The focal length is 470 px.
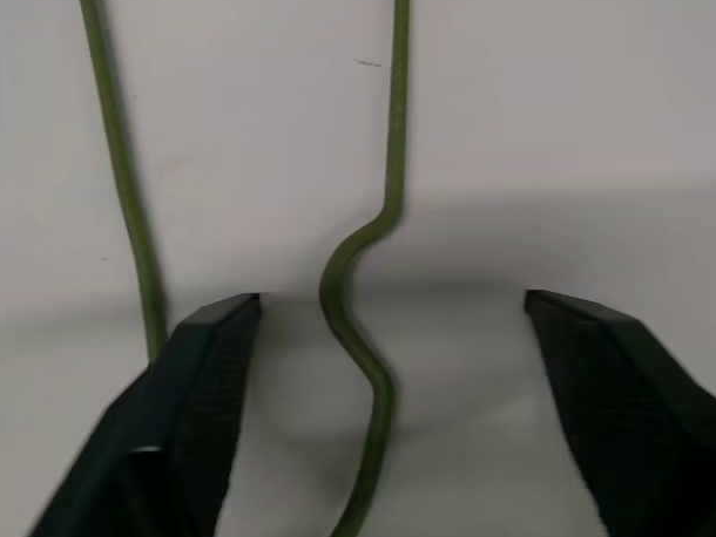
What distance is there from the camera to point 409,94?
0.10m

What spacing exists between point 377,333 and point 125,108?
0.08 meters

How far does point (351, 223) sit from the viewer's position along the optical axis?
0.10 metres

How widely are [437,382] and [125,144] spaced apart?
0.286 ft

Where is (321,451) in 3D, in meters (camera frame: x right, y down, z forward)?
(-0.008, 0.039, 0.097)

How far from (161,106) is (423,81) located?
0.195 ft

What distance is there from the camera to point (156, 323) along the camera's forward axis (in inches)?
3.87

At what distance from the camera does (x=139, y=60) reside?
103mm

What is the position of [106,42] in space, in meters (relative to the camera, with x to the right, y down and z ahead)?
(-0.058, -0.052, 0.103)

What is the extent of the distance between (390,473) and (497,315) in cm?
4.0

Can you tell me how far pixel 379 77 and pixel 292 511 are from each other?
9.5cm

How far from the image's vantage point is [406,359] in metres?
0.10

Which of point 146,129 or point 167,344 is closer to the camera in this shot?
point 167,344

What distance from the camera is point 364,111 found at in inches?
4.03

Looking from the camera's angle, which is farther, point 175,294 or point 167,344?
point 175,294

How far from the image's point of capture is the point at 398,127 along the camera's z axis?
101 mm

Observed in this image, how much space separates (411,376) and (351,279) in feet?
0.08

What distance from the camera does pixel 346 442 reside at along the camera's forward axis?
0.319 feet

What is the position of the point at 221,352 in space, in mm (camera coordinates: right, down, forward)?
(-22, 14, 74)

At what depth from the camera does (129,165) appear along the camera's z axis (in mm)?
102
